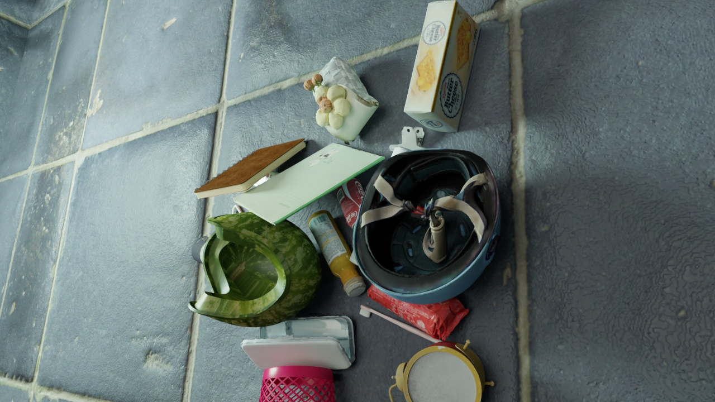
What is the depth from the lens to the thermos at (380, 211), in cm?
94.1
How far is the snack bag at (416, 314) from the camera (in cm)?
86.0
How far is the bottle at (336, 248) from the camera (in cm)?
99.9
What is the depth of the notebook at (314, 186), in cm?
98.3
